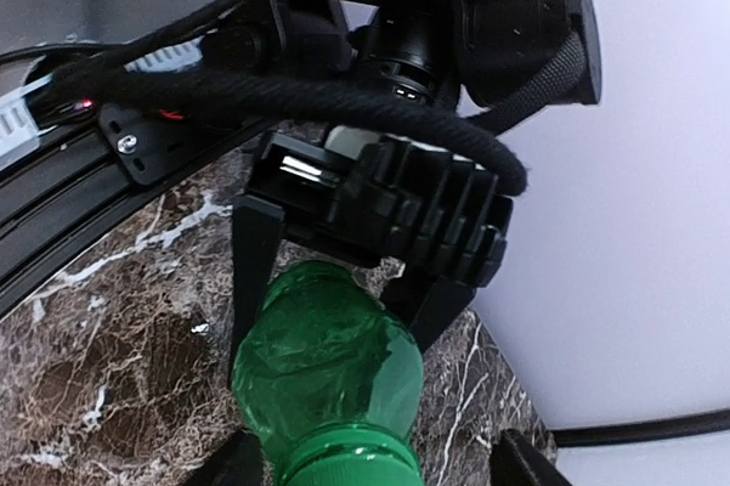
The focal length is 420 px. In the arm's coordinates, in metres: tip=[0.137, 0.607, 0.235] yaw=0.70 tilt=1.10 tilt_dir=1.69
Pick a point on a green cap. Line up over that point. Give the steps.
Green cap: pixel (352, 479)
Where the gripper would land: (140, 406)
Error right in the picture ≈ -0.026 m (as if seen from straight overhead; perspective puts the point's pixel right of the landing spot)
Error up in the picture ≈ -0.003 m
Picture right, in the arm's axes = (cos(yaw), sin(yaw)) = (cos(0.70), sin(0.70)) = (0.765, 0.644)
Picture up, in the arm's axes = (-sin(yaw), cos(yaw)) = (-0.644, 0.765)
Move = error right × picture right + error up × picture up = -0.026 × (0.765, 0.644) + (-0.003) × (-0.644, 0.765) = (-0.018, -0.019) m
Target = tip + move = (0.137, 0.607) + (-0.018, -0.019) = (0.119, 0.588) m
Length of the move = √((-0.018)² + (-0.019)²) = 0.026 m
Lined up already (within 0.02 m)? 0.026 ≥ 0.02, so no
